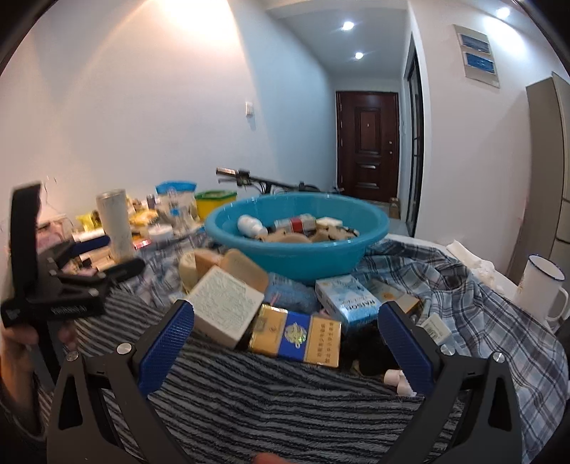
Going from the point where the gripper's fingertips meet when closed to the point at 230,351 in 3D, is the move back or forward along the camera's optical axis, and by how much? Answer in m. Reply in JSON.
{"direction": "forward", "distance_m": 0.041}

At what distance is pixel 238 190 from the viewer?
1.423 m

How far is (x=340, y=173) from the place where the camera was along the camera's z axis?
4011 mm

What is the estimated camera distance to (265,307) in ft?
0.707

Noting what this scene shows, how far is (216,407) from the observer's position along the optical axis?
118mm

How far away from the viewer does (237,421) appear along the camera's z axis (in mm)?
112

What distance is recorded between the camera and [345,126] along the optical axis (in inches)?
142.91

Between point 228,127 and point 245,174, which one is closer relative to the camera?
point 245,174

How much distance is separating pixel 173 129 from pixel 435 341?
1.167m

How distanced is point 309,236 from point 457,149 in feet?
4.589

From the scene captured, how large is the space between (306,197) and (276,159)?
143.9 centimetres

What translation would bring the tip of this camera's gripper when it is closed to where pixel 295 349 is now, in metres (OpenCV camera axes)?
(0.009, 0.065, 0.054)

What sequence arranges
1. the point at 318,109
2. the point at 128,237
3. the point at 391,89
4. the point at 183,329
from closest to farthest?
1. the point at 183,329
2. the point at 128,237
3. the point at 318,109
4. the point at 391,89

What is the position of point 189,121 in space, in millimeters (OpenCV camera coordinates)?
(-490, -605, 950)

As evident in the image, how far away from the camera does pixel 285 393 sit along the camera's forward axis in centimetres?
14.1

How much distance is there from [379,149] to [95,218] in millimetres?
4127

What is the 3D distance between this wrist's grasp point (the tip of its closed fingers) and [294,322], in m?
0.090

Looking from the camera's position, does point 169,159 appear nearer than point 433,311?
No

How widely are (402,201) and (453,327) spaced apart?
342.6 cm

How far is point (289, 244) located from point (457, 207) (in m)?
1.531

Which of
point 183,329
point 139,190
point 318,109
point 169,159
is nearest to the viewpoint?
point 183,329

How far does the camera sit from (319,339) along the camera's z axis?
0.635 feet

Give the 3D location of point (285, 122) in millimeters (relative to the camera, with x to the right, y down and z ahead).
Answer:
(14, -1097, 1889)

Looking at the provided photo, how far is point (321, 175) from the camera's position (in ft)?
10.346

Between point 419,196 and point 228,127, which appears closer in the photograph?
point 228,127

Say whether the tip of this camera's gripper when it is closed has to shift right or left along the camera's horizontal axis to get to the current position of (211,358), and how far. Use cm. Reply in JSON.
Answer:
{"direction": "left", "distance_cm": 6.2}

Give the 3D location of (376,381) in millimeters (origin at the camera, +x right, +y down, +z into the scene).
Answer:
(81, 127, 152)
